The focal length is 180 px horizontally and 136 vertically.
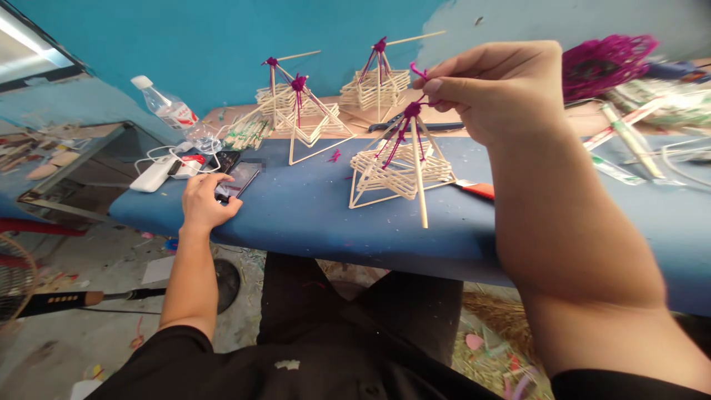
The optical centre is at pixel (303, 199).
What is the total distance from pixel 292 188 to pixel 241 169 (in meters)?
0.353

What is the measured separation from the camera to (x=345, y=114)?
0.521m

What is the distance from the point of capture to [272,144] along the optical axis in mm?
492

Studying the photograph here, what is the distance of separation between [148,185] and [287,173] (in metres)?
0.376

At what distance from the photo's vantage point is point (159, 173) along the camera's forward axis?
484mm

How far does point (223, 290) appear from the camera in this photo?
3.480 ft

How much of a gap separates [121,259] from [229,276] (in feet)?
3.768

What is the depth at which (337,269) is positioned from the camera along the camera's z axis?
1.032 m

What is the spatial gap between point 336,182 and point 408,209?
0.473ft

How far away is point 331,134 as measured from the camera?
1.573ft

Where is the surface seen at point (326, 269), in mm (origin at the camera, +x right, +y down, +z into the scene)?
(132, 537, 1036)

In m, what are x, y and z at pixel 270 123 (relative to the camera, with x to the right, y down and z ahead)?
(-0.103, -0.316, 0.555)

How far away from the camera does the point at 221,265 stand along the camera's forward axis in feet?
3.834

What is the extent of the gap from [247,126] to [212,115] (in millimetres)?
278

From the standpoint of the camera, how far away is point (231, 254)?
3.999 ft

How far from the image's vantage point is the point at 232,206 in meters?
0.338

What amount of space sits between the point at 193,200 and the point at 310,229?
219 millimetres

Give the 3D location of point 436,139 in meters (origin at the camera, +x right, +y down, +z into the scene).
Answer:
(0.289, -0.174, 0.389)
